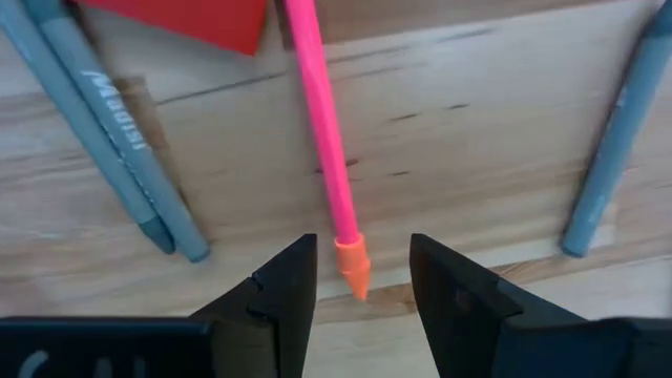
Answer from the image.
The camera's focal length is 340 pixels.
Scanning the photo bottom row first and moving up, which gets encountered earlier, the red eraser near x=221, y=21 or the long slim pink pencil near x=351, y=245?
(1) the red eraser (2) the long slim pink pencil
(2)
To push the red eraser near x=221, y=21 off the farther of the photo's left and right edges, which side of it do I poke, right or left?
(1) right (2) left
(2)
Suppose a hand passes sideways just in front of the lens, blocking the red eraser near x=221, y=21 earlier than the long slim pink pencil near x=351, y=245. From which side, left or right, did it enter?
(1) left (2) right
(1)
